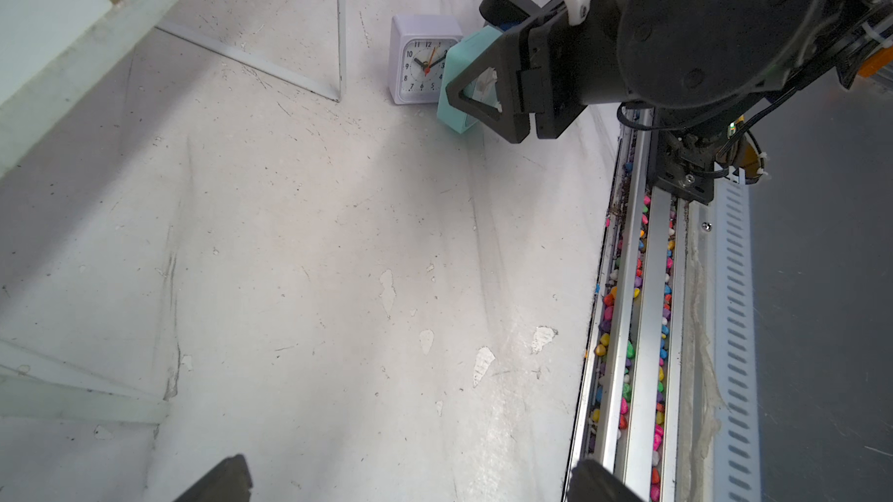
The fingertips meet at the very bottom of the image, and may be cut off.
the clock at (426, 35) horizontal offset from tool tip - 11 mm right
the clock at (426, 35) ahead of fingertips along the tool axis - 282 mm
